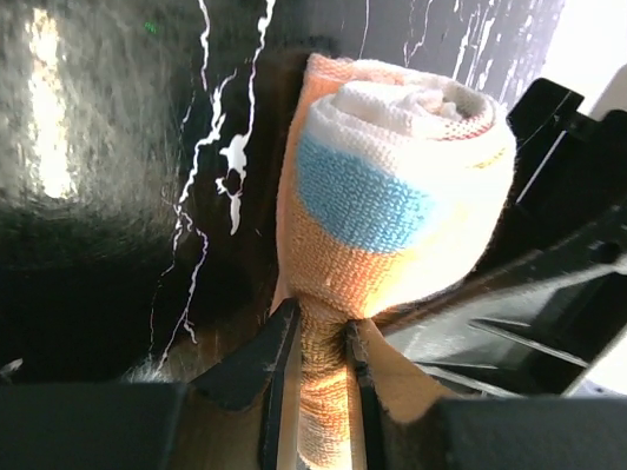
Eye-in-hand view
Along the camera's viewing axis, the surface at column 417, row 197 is 10 centimetres out.
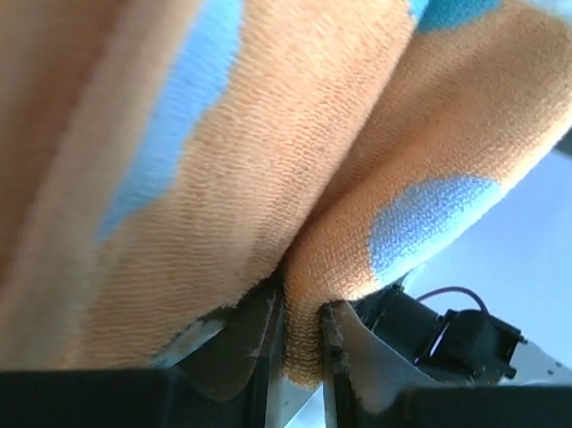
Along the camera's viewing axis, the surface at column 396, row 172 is 13 centimetres out.
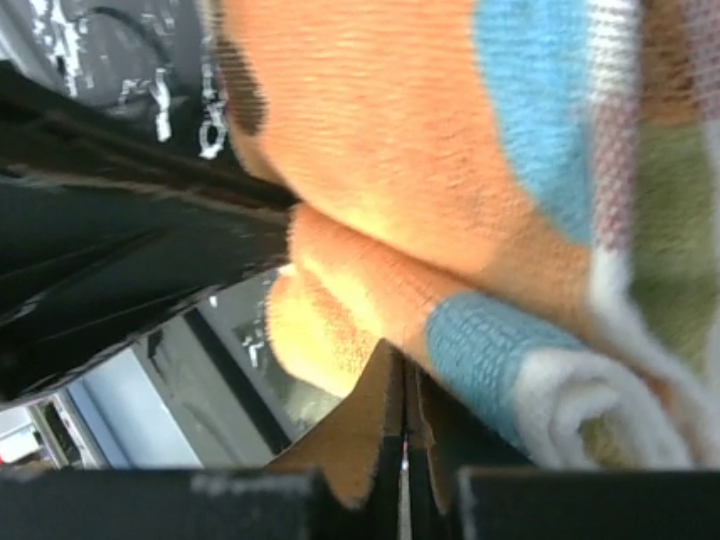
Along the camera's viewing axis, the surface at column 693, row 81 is 7 centimetres out.
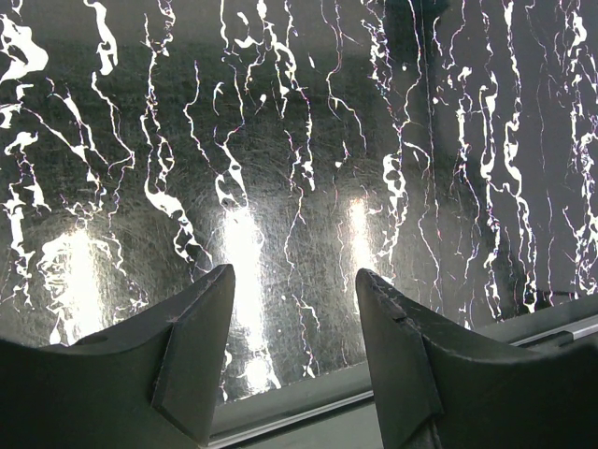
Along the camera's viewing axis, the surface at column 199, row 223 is 30 centimetres out.
